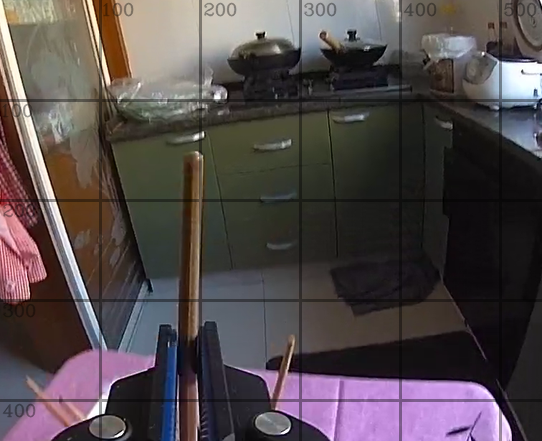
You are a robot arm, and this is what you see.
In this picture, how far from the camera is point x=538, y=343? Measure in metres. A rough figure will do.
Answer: ~1.0 meters.
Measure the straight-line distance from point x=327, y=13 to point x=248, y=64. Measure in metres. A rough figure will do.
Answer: ~0.6 meters.
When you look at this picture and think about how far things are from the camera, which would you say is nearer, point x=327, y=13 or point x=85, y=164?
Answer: Point x=85, y=164.
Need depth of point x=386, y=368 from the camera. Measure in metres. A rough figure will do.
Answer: ~1.5 meters.
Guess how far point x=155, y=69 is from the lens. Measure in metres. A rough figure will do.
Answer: ~2.1 meters.
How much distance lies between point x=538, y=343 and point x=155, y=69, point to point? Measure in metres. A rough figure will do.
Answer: ~2.0 meters.
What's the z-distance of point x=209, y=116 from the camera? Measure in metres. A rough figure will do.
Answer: ~1.7 meters.
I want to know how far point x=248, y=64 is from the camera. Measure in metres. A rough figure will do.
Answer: ~1.8 meters.
